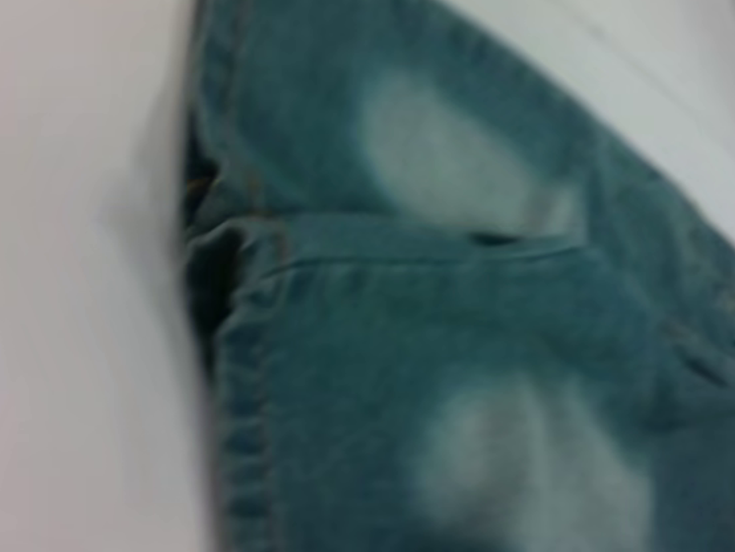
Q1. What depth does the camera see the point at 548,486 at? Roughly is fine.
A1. 13 in

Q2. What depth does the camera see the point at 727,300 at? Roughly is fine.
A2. 22 in

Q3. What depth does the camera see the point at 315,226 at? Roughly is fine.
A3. 10 in

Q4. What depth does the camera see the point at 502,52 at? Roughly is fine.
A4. 18 in

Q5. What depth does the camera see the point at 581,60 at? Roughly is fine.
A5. 22 in

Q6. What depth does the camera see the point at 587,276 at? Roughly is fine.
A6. 14 in

